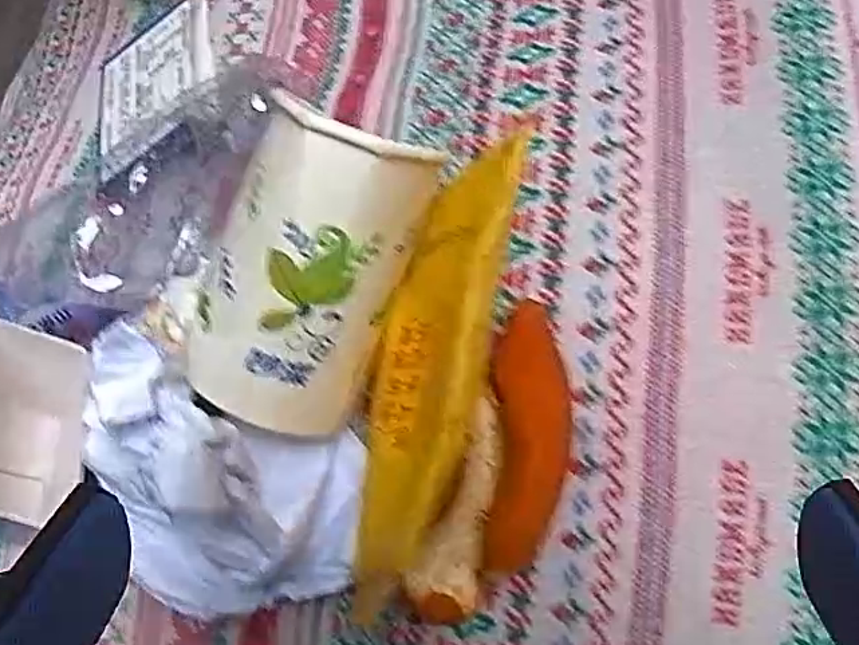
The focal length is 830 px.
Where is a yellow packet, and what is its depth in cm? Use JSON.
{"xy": [434, 341], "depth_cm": 19.9}
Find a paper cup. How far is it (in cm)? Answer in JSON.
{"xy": [330, 208], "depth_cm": 18.8}
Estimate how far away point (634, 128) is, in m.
0.24
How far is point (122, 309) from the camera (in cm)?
27.2
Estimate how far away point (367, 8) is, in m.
0.32
